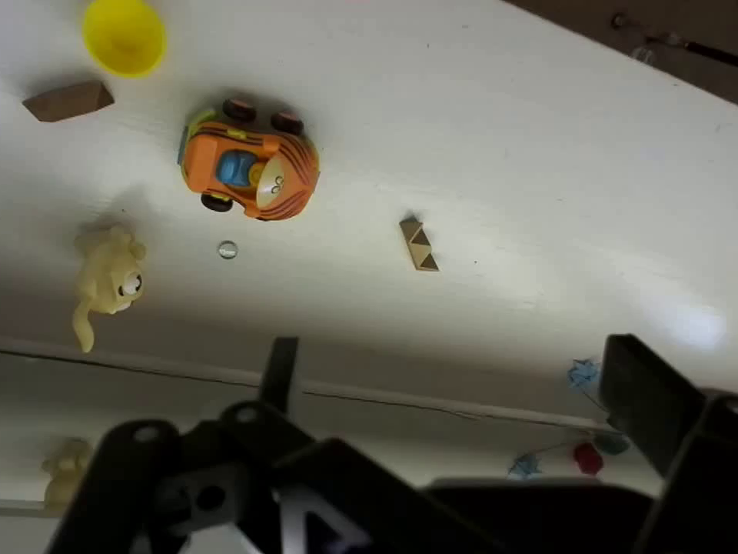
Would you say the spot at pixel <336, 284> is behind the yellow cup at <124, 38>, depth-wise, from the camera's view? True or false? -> True
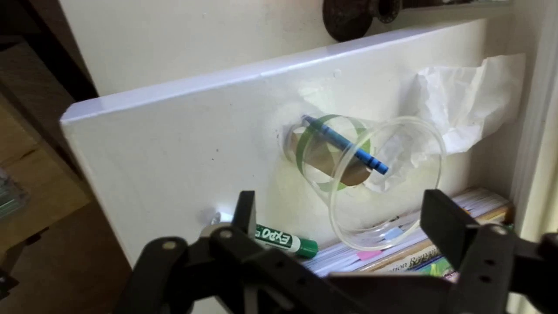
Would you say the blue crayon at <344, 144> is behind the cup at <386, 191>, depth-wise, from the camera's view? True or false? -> False
